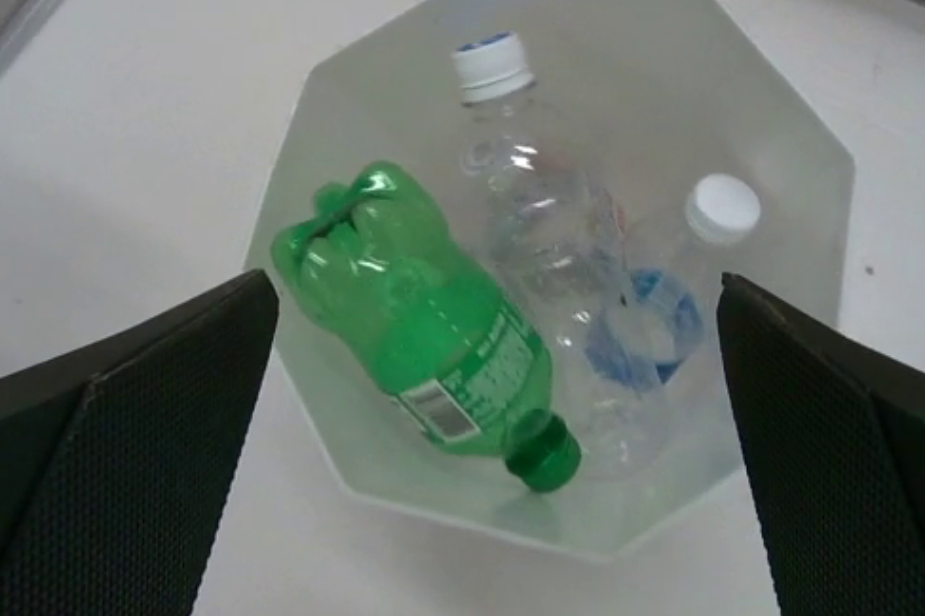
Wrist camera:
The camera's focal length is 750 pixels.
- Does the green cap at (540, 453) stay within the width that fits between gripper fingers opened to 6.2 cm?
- Yes
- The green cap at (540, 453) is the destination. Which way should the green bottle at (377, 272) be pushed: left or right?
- Right
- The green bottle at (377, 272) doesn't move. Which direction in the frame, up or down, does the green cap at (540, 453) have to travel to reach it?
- Up
